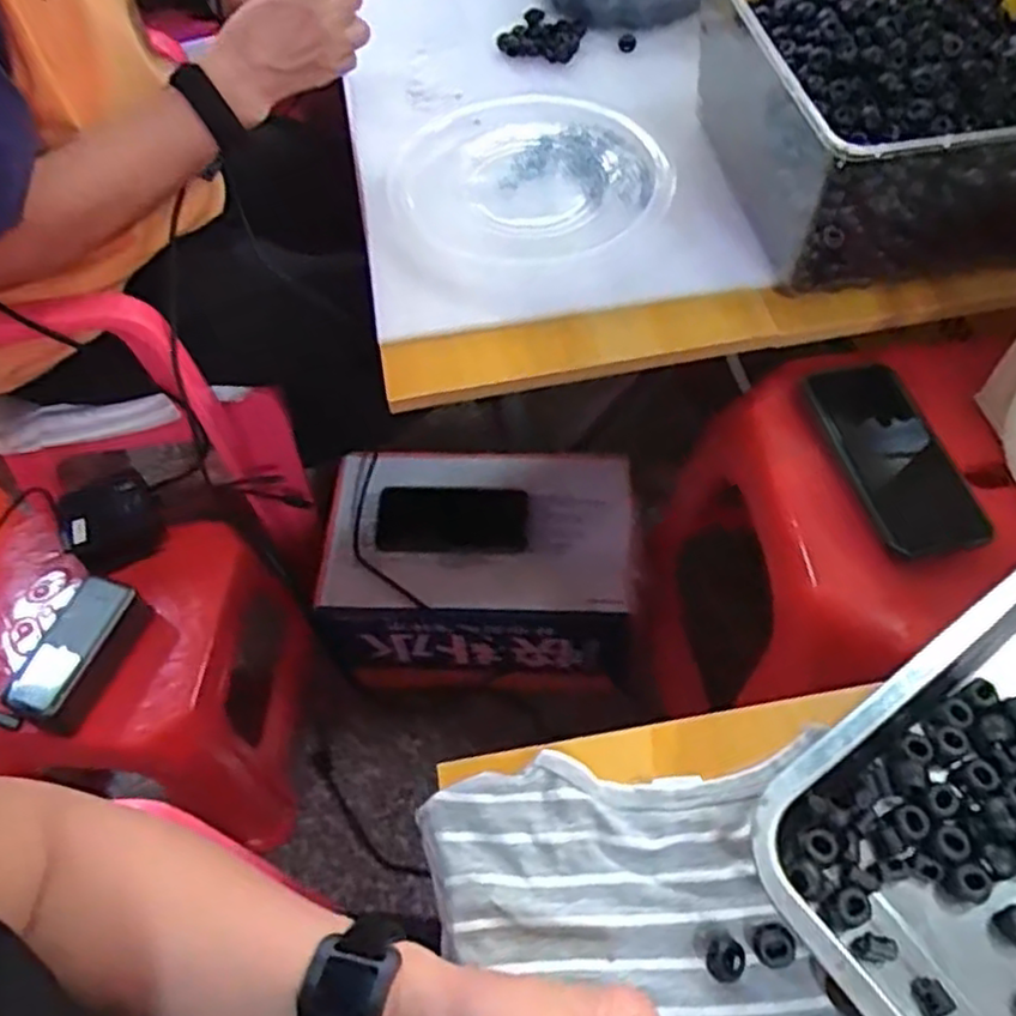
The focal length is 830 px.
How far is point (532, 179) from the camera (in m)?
0.703
